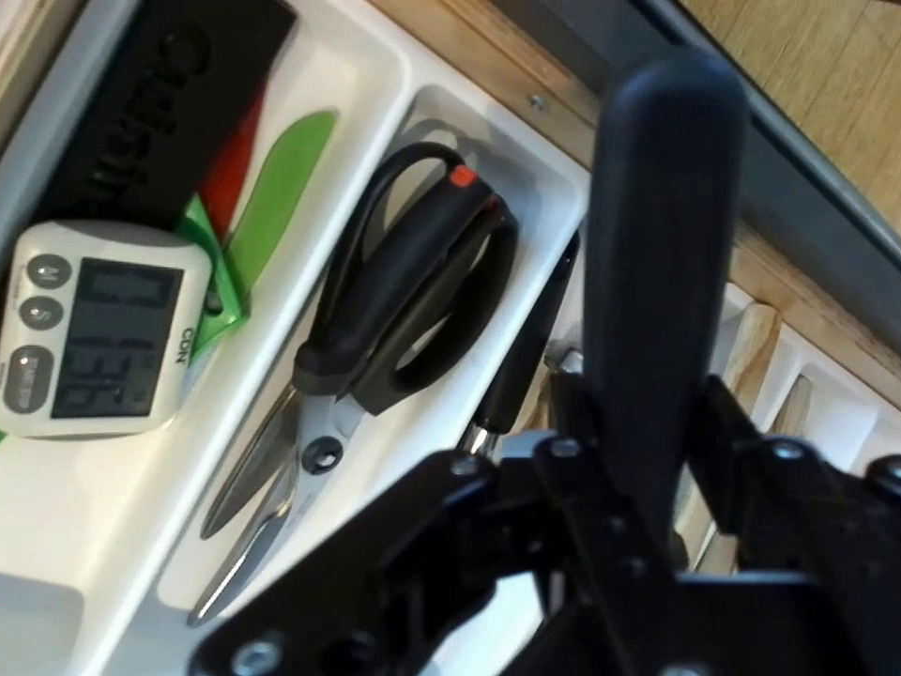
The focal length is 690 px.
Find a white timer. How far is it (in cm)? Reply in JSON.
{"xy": [108, 278], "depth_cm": 24.1}
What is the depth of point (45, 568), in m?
0.28
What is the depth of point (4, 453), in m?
0.26
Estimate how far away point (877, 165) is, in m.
1.37
